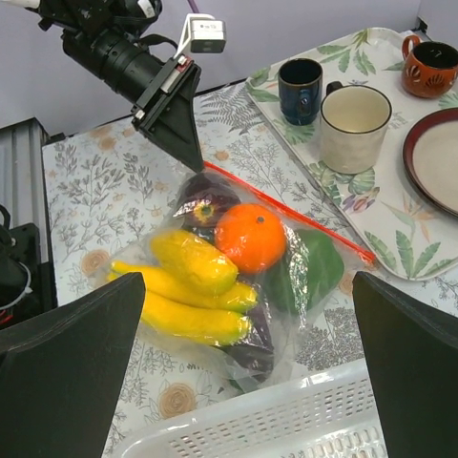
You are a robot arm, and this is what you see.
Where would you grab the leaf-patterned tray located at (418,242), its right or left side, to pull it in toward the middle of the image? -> left
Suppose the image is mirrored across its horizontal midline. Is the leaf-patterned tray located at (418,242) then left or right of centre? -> right
